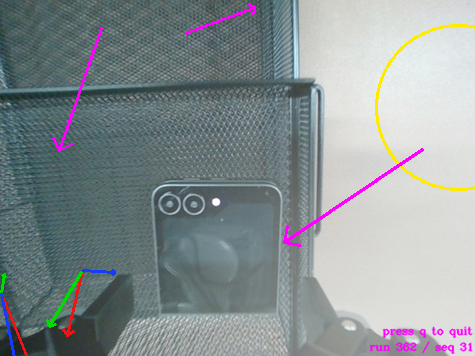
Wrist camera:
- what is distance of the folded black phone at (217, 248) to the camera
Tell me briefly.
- Somewhere near 16.3 centimetres.
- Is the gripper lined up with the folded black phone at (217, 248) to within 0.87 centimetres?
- no
